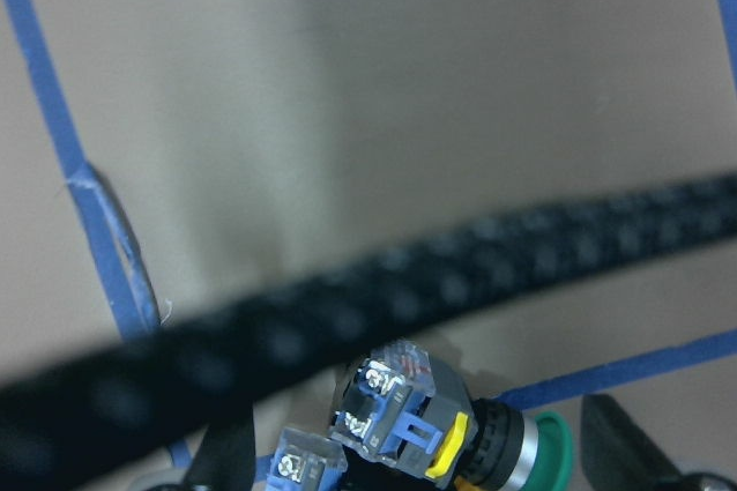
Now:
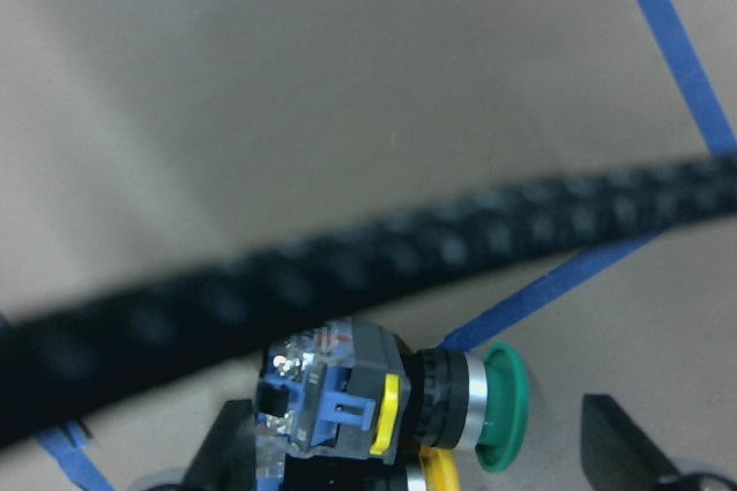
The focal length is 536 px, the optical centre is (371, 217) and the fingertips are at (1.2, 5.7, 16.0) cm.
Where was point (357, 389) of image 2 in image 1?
[431, 417]
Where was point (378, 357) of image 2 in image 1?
[453, 395]
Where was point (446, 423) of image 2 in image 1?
[495, 469]
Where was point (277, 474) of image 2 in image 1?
[339, 468]
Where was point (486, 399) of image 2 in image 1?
[534, 458]
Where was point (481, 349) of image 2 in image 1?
[532, 412]
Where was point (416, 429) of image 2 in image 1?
[468, 466]
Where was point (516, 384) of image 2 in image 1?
[564, 453]
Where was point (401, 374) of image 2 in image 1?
[470, 415]
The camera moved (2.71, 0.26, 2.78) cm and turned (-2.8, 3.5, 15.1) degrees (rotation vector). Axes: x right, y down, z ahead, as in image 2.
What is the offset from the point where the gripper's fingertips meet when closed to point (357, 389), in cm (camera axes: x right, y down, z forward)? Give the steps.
Same point in image 1: (431, 417)
Lens distortion: small
Corrected for the turn = (431, 417) rotated by (2.8, -3.5, -15.1) degrees = (443, 369)
Parallax in x = 443 − 357 = 86 px
Pixels from centre = 443 − 371 = 72 px
Depth = (focal length × move right − pixels from centre × move ahead) / parallax = (536 × 2.71 − 72 × 2.78) / 86 = (1452.56 − 200.16) / 86 = 1252.4 / 86 = 14.6 cm
Right of the camera = (x − centre x) × depth / focal length = (357 − 371) × 14.6 / 536 = -0.4 cm
Down from the camera = (y − centre y) × depth / focal length = (389 − 217) × 14.6 / 536 = 4.7 cm
From the fingertips = (right, down, depth) − fingertips = (-0.4, 4.7, 14.6) − (1.2, 5.7, 16.0) = (-1.6, -1.0, -1.4) cm
Is that point where the fingertips would close? maybe
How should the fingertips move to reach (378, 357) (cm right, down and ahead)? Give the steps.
Same point in image 1: (453, 395)
Lens distortion: small
Corrected for the turn = (453, 395) rotated by (2.8, -3.5, -15.1) degrees = (458, 343)
Parallax in x = 458 − 378 = 80 px
Pixels from centre = 458 − 371 = 87 px
Depth = (focal length × move right − pixels from centre × move ahead) / parallax = (536 × 2.71 − 87 × 2.78) / 80 = (1452.56 − 241.86) / 80 = 1210.7 / 80 = 15.1 cm
Right of the camera = (x − centre x) × depth / focal length = (378 − 371) × 15.1 / 536 = 0.2 cm
Down from the camera = (y − centre y) × depth / focal length = (357 − 217) × 15.1 / 536 = 3.9 cm
From the fingertips = (right, down, depth) − fingertips = (0.2, 3.9, 15.1) − (1.2, 5.7, 16.0) = (-1.0, -1.8, -0.9) cm
Is that point where the fingertips would close? no
